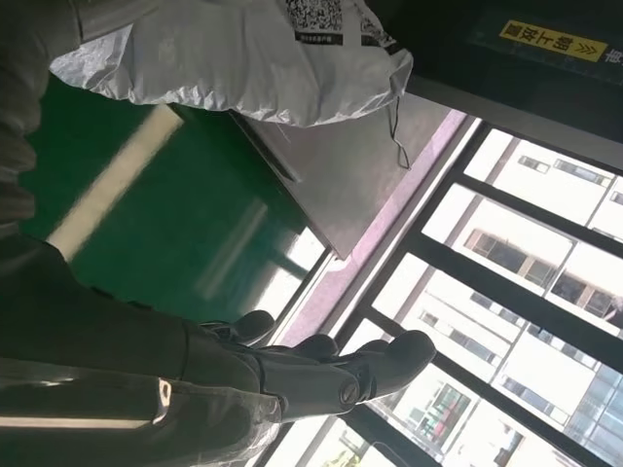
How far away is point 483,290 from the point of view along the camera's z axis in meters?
1.839

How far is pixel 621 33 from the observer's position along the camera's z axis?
29.2 centimetres

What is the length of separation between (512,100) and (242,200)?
249 mm

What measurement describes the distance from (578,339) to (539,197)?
0.764 metres

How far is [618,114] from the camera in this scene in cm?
27.4

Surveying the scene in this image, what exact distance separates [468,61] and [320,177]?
0.179 metres

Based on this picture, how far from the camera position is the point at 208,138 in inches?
13.51

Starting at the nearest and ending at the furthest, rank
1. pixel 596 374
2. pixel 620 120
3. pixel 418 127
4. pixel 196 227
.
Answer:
pixel 620 120
pixel 196 227
pixel 418 127
pixel 596 374

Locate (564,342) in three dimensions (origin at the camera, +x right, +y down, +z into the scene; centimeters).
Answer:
(104.6, 45.4, 169.2)

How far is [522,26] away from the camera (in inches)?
12.68

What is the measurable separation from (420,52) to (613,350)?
71.42 inches

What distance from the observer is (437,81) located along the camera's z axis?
1.093ft

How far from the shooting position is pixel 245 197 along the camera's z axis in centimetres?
41.2

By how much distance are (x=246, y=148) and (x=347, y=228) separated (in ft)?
0.703

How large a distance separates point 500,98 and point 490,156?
6.818ft

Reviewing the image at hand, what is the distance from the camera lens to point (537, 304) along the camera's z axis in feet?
5.771

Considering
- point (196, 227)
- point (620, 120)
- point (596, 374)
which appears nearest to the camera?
point (620, 120)

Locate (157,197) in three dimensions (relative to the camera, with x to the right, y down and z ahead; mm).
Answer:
(-121, -29, 333)

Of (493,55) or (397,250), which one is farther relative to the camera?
(397,250)

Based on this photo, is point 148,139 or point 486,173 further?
point 486,173

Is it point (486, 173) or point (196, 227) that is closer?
point (196, 227)

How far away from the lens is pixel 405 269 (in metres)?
1.977

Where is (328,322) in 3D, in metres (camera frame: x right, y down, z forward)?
(0.074, 0.383, 1.796)
